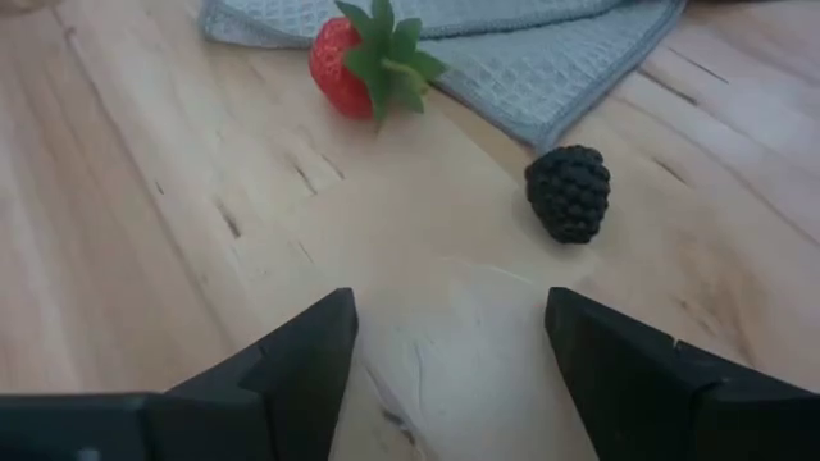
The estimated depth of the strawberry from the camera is 0.126m.
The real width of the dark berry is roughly 0.021m.
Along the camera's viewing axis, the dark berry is 0.111m out.
